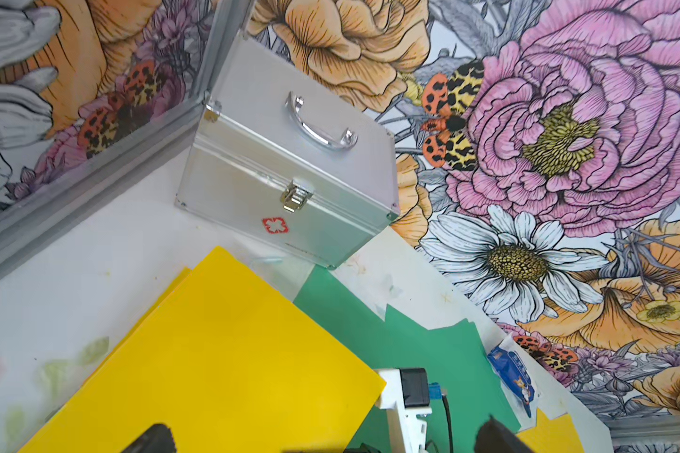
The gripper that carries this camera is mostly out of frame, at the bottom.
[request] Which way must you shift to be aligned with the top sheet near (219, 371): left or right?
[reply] left
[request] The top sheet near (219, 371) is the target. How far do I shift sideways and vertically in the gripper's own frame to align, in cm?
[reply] 9.5 cm to the left, 11.4 cm down
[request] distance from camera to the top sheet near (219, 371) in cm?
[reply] about 27.4 cm
